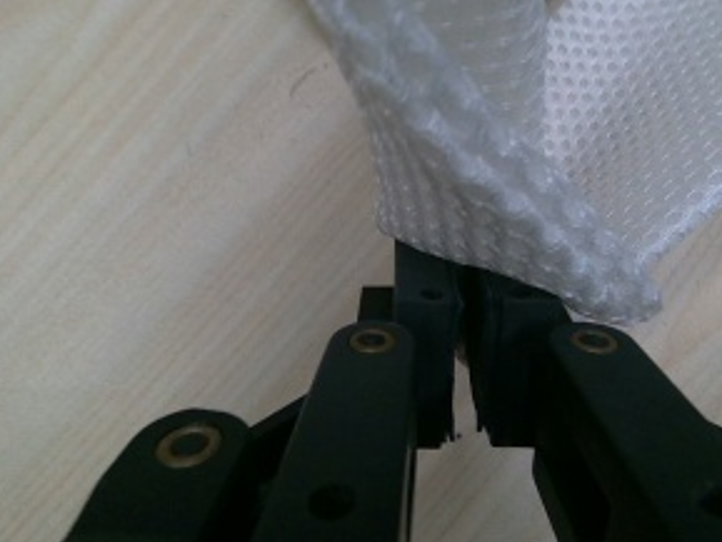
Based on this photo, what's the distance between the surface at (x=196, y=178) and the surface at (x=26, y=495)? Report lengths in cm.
7.9 cm.
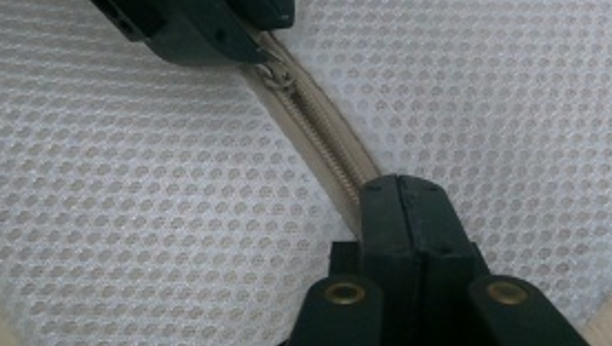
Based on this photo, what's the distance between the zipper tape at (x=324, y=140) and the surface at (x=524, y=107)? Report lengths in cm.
5.3 cm.
